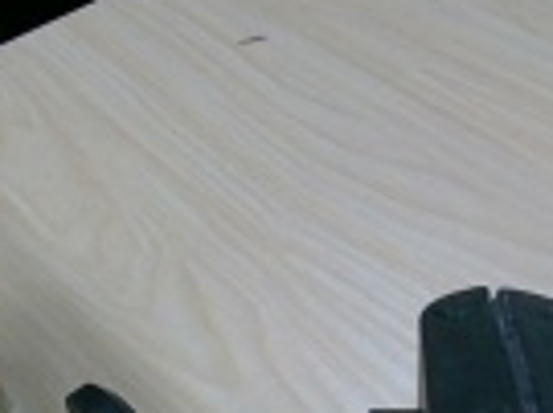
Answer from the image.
Question: I want to know how far point 227,271 is from the camera.
Answer: 37.2 cm

Question: From where this photo was taken, how far away is point 112,304?
Answer: 37.1 cm

Question: how far is it point 272,410 to point 112,304
Answer: 9.0 cm

Question: Guess how far point 186,173 is from the lens.
Answer: 42.6 cm

Question: What depth does the camera see point 206,14 at?
Answer: 53.1 cm

Question: If you stretched a string from point 227,271 straight to point 186,173, how long would it be?
Answer: 7.1 cm

Question: How much is the distance from point 206,14 to point 243,42?
Answer: 4.0 cm

